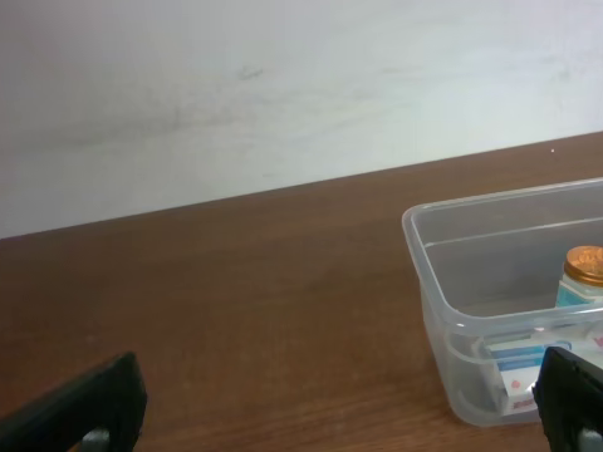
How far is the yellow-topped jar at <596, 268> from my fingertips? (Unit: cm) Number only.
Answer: 27.7
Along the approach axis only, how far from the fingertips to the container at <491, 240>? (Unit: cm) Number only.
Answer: 21.7
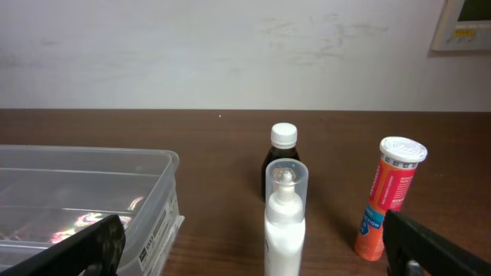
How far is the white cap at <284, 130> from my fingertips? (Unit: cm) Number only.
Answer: 20.5
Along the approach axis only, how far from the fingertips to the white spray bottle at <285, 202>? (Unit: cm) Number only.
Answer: 6.8
